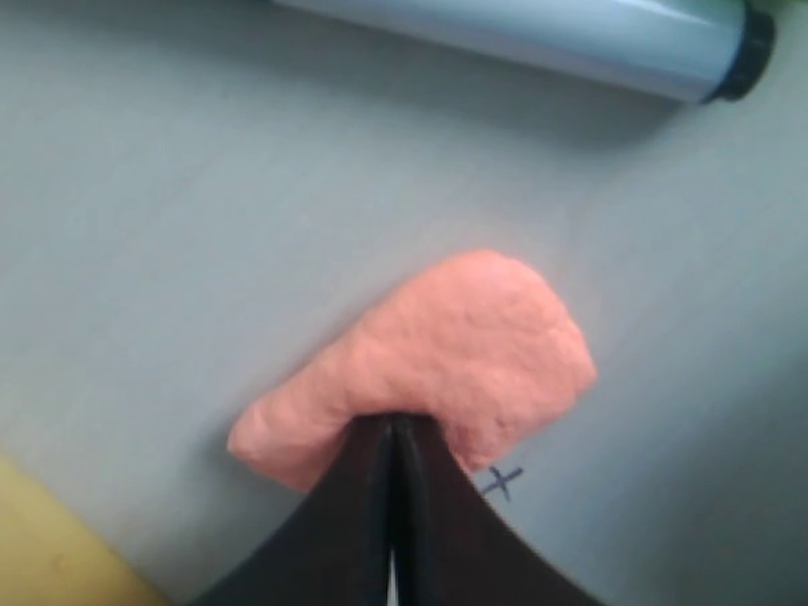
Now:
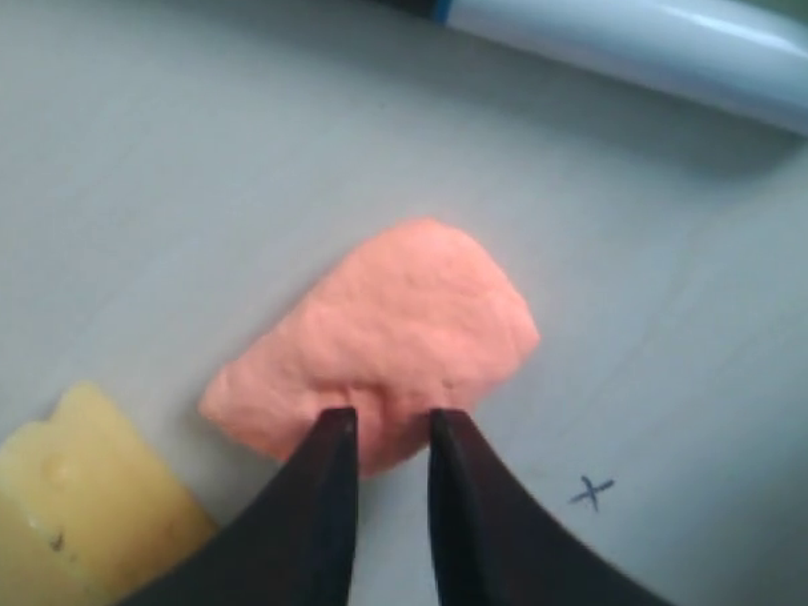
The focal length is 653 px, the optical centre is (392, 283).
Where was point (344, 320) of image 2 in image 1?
moved
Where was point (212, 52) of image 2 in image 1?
out of view
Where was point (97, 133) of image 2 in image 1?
out of view
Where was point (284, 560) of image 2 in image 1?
on the gripper
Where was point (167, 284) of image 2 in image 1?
out of view
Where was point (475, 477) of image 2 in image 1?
on the gripper
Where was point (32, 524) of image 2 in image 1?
out of view
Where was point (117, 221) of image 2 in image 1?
out of view
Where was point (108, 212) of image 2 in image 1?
out of view
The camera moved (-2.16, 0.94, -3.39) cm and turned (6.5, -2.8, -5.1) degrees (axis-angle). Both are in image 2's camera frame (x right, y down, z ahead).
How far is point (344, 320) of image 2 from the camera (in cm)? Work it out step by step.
In image 1: it moved, so can't triangulate
Depth by eye ≈ 11.8 cm
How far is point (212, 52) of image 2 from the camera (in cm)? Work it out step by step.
In image 1: out of view, so can't triangulate
Depth by eye ≈ 11.6 cm
